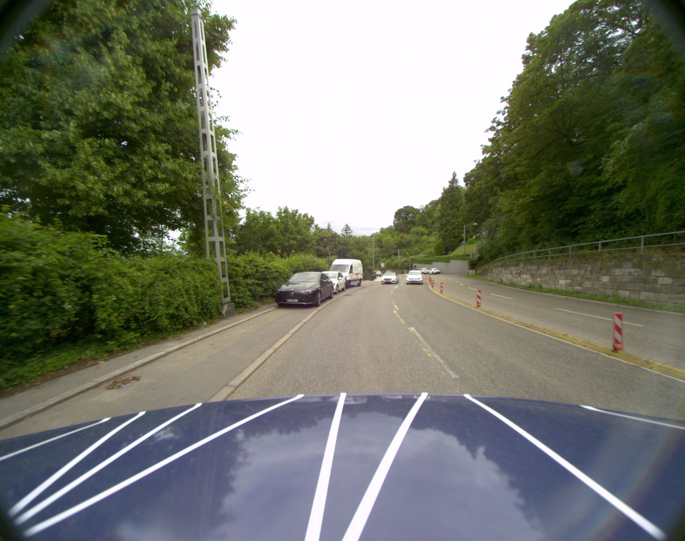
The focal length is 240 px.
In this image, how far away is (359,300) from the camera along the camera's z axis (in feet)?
43.2

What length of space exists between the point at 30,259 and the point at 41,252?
17.8 inches

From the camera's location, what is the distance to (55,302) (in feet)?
11.4

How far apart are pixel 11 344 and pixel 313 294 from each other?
716cm

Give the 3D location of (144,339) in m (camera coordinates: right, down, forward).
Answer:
(-4.23, 1.41, 5.12)

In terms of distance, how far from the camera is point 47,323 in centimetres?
350

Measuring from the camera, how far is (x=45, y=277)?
11.4 feet

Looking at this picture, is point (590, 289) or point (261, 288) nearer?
point (261, 288)

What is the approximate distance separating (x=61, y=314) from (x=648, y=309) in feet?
55.5

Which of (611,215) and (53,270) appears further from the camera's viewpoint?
(611,215)

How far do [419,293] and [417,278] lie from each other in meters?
11.5

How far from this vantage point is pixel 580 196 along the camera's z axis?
16373mm

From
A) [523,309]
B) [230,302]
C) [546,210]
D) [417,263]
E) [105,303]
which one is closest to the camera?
[105,303]

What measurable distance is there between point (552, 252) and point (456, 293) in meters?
8.66

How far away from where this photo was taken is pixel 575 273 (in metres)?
13.1

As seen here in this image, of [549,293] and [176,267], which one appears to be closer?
[176,267]

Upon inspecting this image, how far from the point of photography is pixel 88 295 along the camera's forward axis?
3971mm

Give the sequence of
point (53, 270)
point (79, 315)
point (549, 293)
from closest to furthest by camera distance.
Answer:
point (53, 270) → point (79, 315) → point (549, 293)

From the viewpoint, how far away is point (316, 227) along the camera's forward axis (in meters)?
51.8

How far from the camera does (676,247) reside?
29.3 feet

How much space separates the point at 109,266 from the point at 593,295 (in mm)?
18574

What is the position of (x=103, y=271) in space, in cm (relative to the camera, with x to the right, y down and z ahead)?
(-452, -4, 452)

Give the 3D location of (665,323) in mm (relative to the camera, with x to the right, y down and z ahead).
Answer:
(9943, 1552, 7426)
